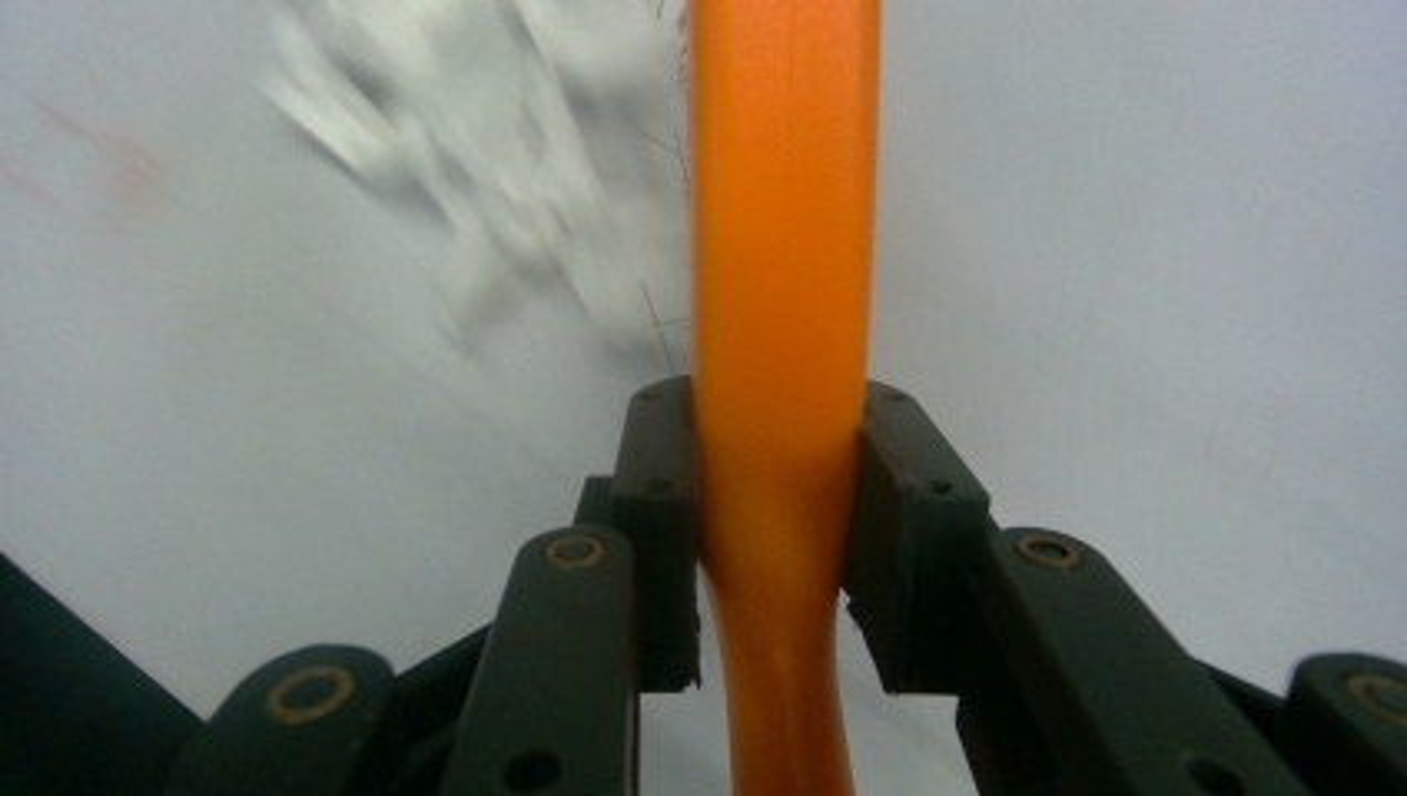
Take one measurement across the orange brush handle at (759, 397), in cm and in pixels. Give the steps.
Real span ≈ 2.0 cm
Edge pixels: (698, 397), (861, 397)
Span in the image = 861 − 698 = 163 px
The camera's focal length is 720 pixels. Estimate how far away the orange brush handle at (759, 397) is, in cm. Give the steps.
Depth = focal length × real span ÷ span in the image = 720 × 2.0 ÷ 163 = 8.8 cm
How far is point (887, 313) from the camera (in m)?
0.183
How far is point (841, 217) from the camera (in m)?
0.084
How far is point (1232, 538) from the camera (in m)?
0.169
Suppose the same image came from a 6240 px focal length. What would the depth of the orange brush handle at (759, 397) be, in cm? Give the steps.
Depth = focal length × real span ÷ span in the image = 6240 × 2.0 ÷ 163 = 76.6 cm
